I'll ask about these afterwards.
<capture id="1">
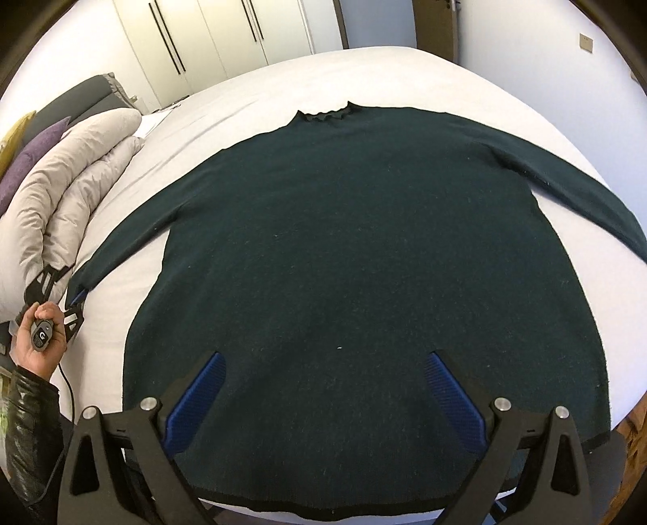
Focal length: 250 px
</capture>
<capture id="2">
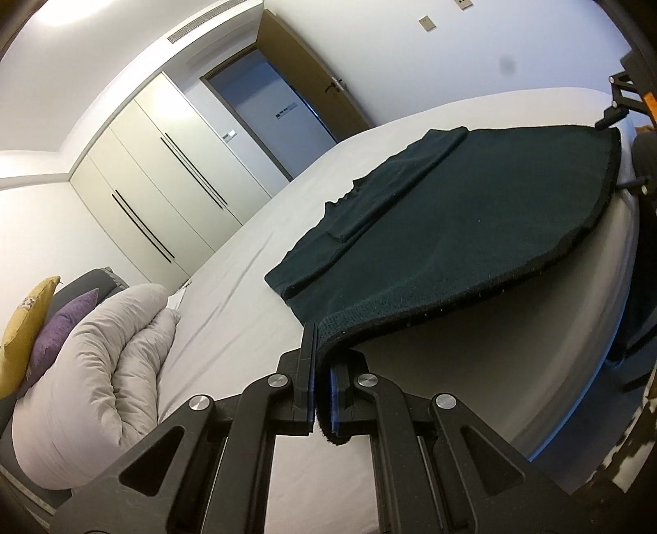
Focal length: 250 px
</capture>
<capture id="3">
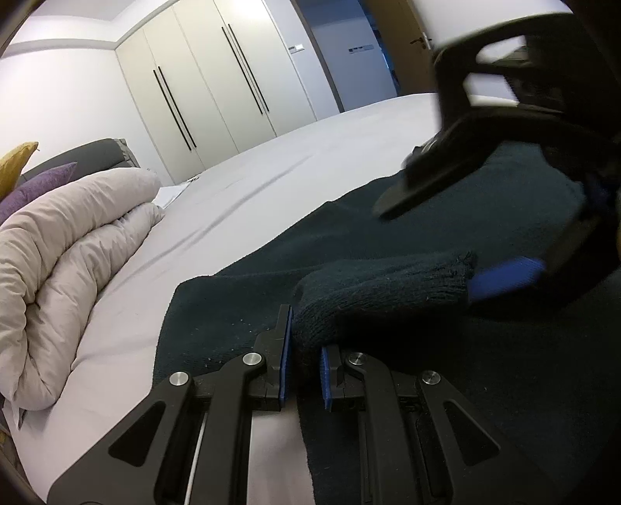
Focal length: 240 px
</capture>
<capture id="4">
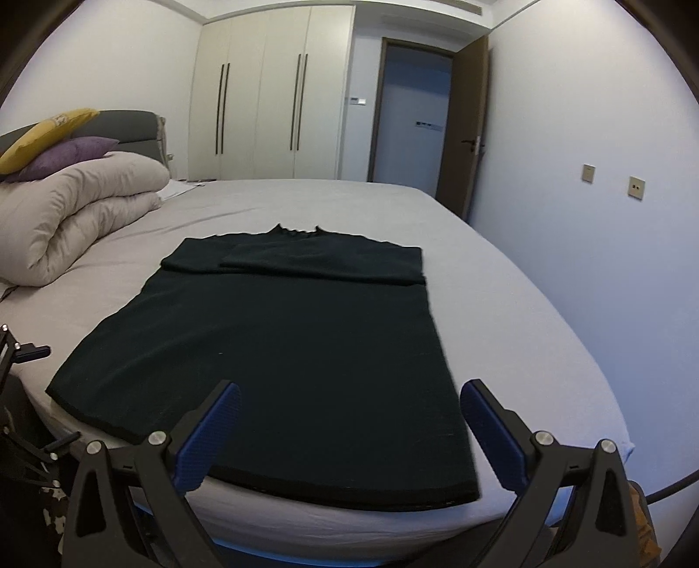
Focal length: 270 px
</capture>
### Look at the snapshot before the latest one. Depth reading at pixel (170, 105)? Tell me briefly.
Estimated at 184.1 cm.

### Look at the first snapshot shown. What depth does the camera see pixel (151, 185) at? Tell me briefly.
48.8 cm.

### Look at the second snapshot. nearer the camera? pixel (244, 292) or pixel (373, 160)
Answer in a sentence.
Pixel (244, 292) is closer to the camera.

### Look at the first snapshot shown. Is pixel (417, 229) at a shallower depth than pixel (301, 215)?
yes

